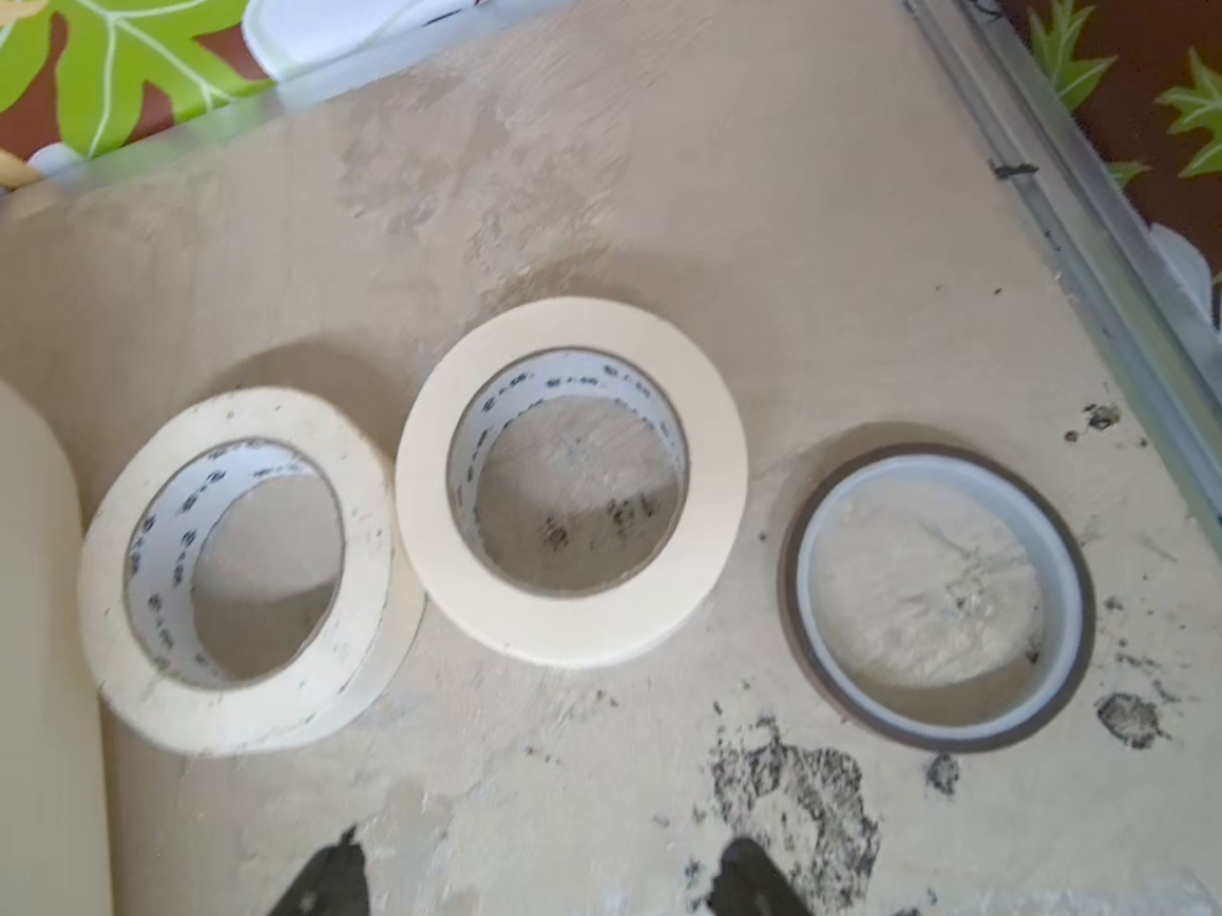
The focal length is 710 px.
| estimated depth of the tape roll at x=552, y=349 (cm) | 24.7 |
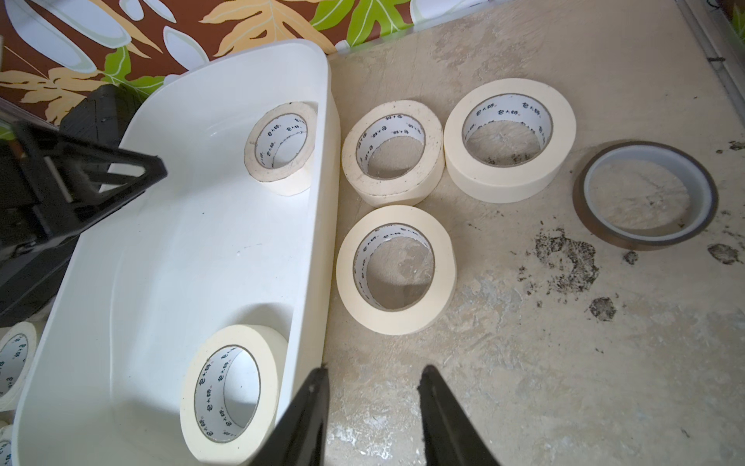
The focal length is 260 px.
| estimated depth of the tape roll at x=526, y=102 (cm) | 26.8 |
